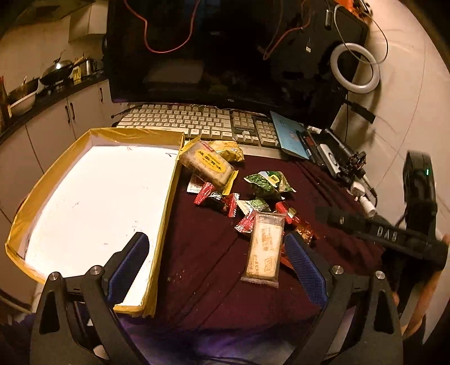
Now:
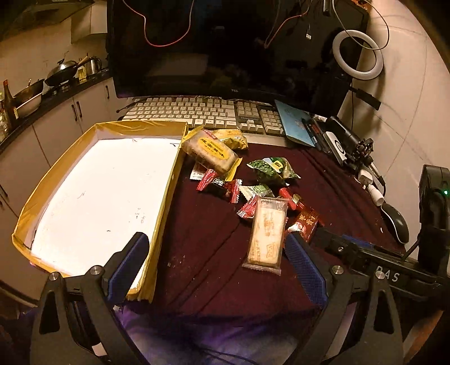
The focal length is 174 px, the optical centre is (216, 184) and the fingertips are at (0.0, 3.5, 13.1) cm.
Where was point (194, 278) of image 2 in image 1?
[195, 293]
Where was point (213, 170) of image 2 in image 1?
[211, 183]
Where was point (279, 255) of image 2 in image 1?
[277, 269]
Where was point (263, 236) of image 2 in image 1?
[262, 250]
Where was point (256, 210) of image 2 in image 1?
[254, 225]
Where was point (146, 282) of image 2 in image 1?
[149, 300]
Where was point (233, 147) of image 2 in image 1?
[230, 160]
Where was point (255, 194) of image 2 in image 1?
[252, 209]
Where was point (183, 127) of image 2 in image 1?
[179, 137]
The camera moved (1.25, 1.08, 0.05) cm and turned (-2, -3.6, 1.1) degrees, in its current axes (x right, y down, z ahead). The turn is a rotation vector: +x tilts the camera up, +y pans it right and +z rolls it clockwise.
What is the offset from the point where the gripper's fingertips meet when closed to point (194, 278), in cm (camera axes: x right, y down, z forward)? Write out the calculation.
Same point in image 1: (195, 293)
Lens distortion: noticeable, but triangulation still works here
Without the rotation = (195, 293) rotated by (2, 3.6, -1.1) degrees = (208, 284)
Shift in x = 208 - 194 = 14 px
Pixels from centre = 208 - 216 = -8 px
Depth = (focal length × move right - pixels from centre × move ahead) / shift = (174 × 1.25 - (-8) × 0.05) / 14 = (217.5 - (-0.4)) / 14 = 217.9 / 14 = 15.6 cm
Right of the camera ≈ -2.3 cm
Down from the camera ≈ 9.6 cm
From the fingertips = (right, down, depth) - fingertips = (-2.3, 9.6, 15.6) - (0.0, 3.5, 13.1) = (-2.3, 6.1, 2.5) cm
If I closed now, would that point be between the fingertips? no
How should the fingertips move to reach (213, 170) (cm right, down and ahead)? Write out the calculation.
Same point in image 1: (211, 183)
Lens distortion: small
Without the rotation = (211, 183) rotated by (2, 3.6, -1.1) degrees = (222, 177)
Shift in x = 222 - 213 = 9 px, too small to triangulate
Depth by eye ≈ 26.0 cm
Right of the camera = (x - centre x) × depth / focal length = (213 - 216) × 26.0 / 174 = -0.4 cm
Down from the camera = (y - centre y) × depth / focal length = (170 - 184) × 26.0 / 174 = -2.1 cm
From the fingertips = (right, down, depth) - fingertips = (-0.4, -2.1, 26.0) - (0.0, 3.5, 13.1) = (-0.4, -5.6, 12.9) cm
If I closed now, would that point be between the fingertips? no
